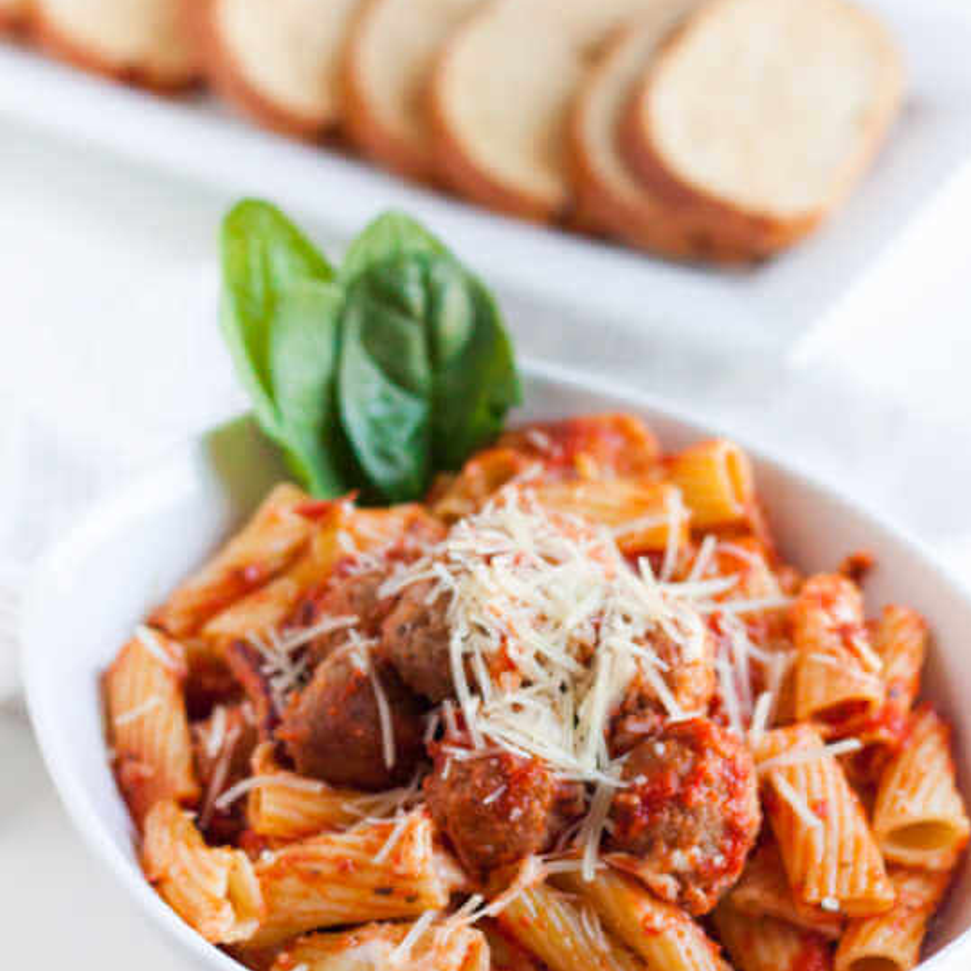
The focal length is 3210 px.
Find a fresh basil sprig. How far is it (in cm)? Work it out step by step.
Position in the image: (364, 352)
Endpoints: (224, 233), (480, 445)
Span in pixels = √((480 - 224)² + (445 - 233)²) = 332 px
True span ≈ 6.2 cm
Distance from the camera = focal length · true span / span in pixels = 3210 · 6.2 / 332 = 59.9 cm
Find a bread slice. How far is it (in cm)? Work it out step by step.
Position in the image: (762, 108)
Endpoints: (676, 206), (860, 8)
Span in pixels = √((860 - 676)² + (206 - 8)²) = 270 px
True span ≈ 6.4 cm
Distance from the camera = focal length · true span / span in pixels = 3210 · 6.4 / 270 = 76.1 cm
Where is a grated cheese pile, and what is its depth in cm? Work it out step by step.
Position in the image: (553, 629)
Endpoints: (442, 546), (676, 716)
Span in pixels = √((676 - 442)² + (716 - 546)²) = 289 px
True span ≈ 4.6 cm
Distance from the camera = focal length · true span / span in pixels = 3210 · 4.6 / 289 = 51.1 cm
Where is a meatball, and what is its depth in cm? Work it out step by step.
Position in the image: (687, 813)
Endpoints: (678, 903), (696, 719)
Span in pixels = √((696 - 678)² + (903 - 719)²) = 185 px
True span ≈ 2.8 cm
Distance from the camera = focal length · true span / span in pixels = 3210 · 2.8 / 185 = 48.6 cm
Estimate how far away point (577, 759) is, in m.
0.50
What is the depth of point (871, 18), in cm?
79.3
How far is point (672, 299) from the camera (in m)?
0.70
